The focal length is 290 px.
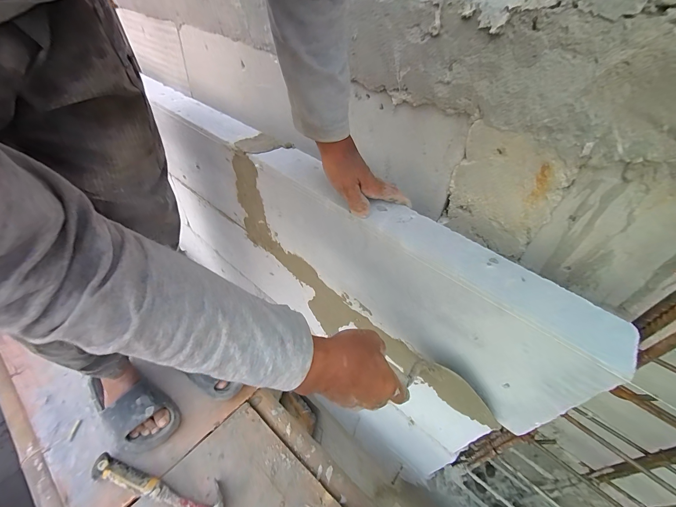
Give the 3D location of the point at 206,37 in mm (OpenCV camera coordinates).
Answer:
(-337, -556, 757)

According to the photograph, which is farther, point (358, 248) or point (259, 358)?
point (358, 248)

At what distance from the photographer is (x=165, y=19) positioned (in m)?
0.833

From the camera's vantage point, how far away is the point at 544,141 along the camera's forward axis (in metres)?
0.384

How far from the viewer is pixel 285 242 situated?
572 mm

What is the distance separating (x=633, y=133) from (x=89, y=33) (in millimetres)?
626

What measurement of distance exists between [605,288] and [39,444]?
3.543 ft

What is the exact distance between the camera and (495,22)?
0.355 meters

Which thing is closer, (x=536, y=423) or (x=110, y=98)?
(x=536, y=423)

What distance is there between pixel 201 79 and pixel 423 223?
80.1 centimetres

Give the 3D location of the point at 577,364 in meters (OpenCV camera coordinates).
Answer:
(0.232, 0.108, 0.286)

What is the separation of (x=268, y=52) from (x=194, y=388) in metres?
0.808

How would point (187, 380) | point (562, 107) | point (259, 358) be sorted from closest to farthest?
1. point (259, 358)
2. point (562, 107)
3. point (187, 380)

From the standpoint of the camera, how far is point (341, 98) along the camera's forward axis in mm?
340

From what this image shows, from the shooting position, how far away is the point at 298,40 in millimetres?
296

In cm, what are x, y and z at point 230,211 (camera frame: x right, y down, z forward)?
(-24.4, -9.6, 67.0)

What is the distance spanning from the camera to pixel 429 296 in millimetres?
378

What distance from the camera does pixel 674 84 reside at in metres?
0.294

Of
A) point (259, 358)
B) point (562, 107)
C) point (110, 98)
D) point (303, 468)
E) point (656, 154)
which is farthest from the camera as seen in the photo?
point (303, 468)

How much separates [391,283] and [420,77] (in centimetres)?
31.5

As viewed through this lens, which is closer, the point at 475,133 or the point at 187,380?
the point at 475,133

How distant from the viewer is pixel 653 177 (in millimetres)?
334

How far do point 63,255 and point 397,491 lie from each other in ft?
3.530
